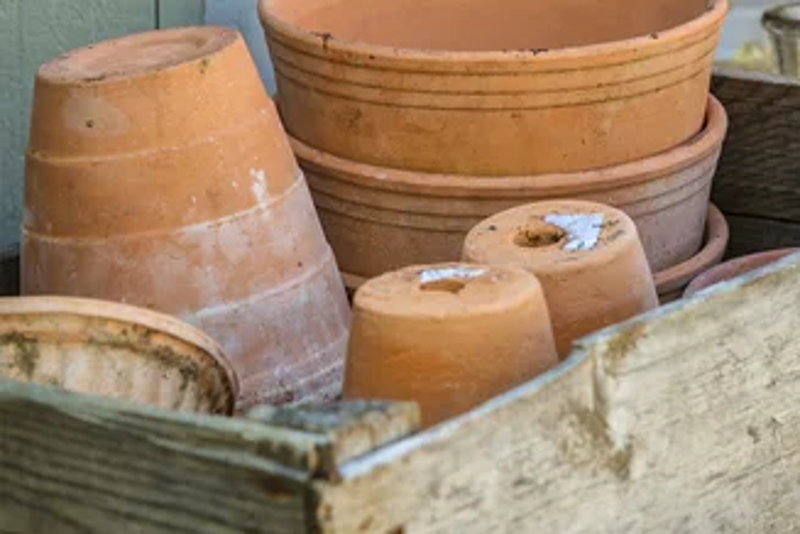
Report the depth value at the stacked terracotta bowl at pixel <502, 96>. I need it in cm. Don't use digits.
one hundred sixty-three centimetres

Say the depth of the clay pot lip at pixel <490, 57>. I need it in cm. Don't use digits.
one hundred sixty-three centimetres

